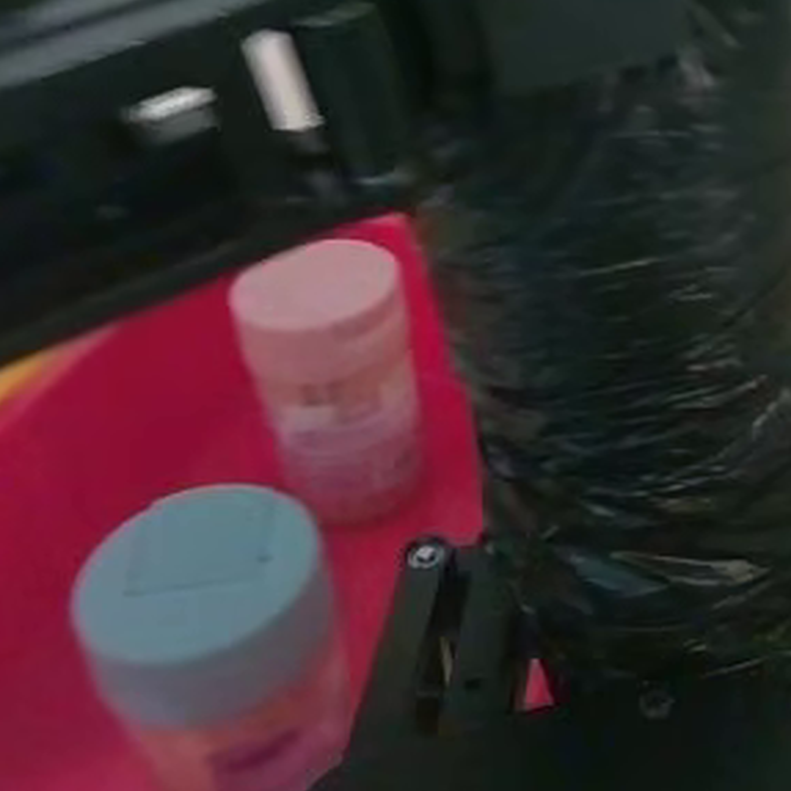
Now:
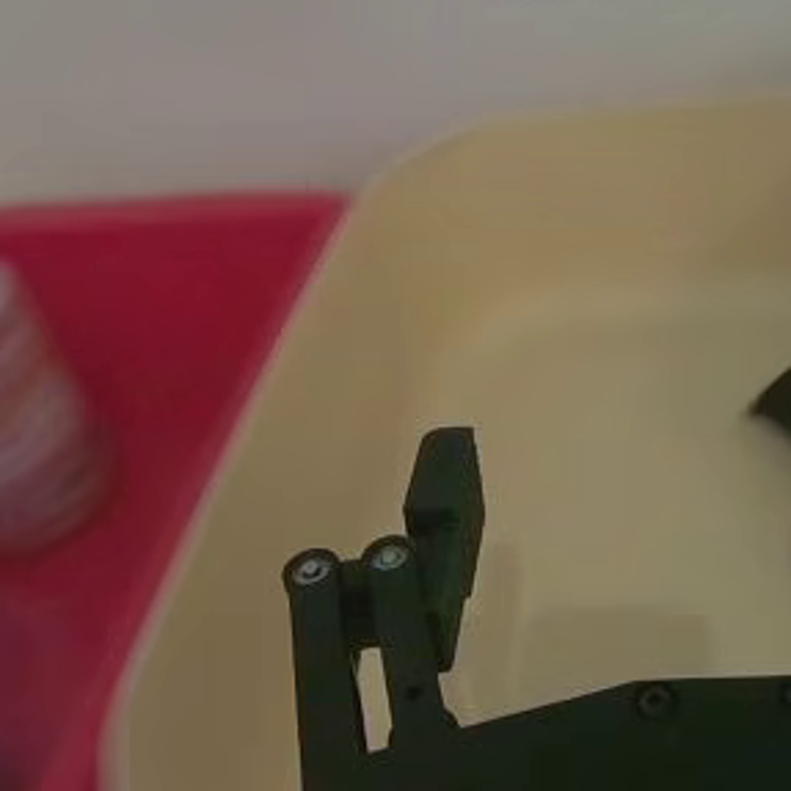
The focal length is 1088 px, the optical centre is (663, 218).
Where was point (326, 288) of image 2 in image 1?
hidden
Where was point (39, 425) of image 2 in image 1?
[390, 405]
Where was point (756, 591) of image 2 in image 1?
out of view
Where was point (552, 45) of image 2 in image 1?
out of view
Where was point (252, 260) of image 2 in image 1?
hidden
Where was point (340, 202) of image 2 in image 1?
hidden
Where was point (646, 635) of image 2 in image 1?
out of view
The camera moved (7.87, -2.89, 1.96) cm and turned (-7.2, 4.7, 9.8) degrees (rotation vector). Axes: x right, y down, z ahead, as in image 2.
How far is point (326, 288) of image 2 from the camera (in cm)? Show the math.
Match in image 1: hidden, so can't triangulate
Depth ≈ 30.8 cm
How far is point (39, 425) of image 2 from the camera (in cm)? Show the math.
Match in image 1: (390, 405)
Lens distortion: small
With the camera's turn undone = (390, 405) rotated by (7.2, -4.7, -9.8) degrees = (323, 321)
Disparity in x = 323 - 39 = 284 px
Pixels from centre = 323 - 663 = -340 px
Depth = (focal length × move right - pixels from centre × move ahead) / disparity = (1088 × 7.87 - (-340) × 1.96) / 284 = (8562.56 - (-666.4)) / 284 = 9228.96 / 284 = 32.5 cm
